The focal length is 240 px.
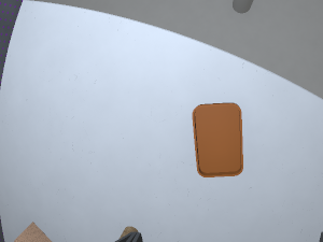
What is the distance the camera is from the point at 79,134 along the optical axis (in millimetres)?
445

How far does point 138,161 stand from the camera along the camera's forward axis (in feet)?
1.40

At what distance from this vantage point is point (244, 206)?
1.288 ft

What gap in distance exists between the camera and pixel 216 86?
37.2 centimetres

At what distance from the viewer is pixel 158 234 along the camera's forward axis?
0.45 metres

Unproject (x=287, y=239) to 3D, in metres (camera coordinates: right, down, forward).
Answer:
(0.243, 0.231, 0.383)

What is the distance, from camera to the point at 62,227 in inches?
19.87

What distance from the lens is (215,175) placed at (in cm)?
38.0

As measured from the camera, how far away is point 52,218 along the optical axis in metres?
0.51

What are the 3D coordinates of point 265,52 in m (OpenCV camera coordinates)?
(0.481, -0.357, 1.076)

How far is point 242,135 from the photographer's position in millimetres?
374
